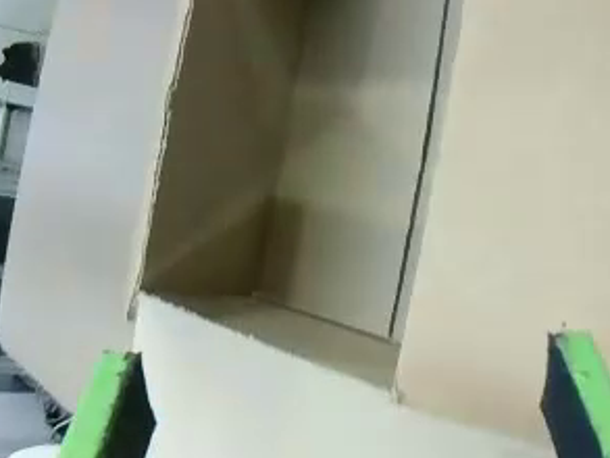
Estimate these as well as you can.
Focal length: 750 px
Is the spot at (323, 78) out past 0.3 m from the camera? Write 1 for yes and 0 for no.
1
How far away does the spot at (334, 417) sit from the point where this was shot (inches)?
Roughly 13.1 in.
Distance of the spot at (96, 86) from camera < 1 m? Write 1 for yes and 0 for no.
1
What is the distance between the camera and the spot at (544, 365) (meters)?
Estimated at 0.238 m.
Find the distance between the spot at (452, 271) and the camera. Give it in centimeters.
The spot at (452, 271) sits about 25.5 cm away.
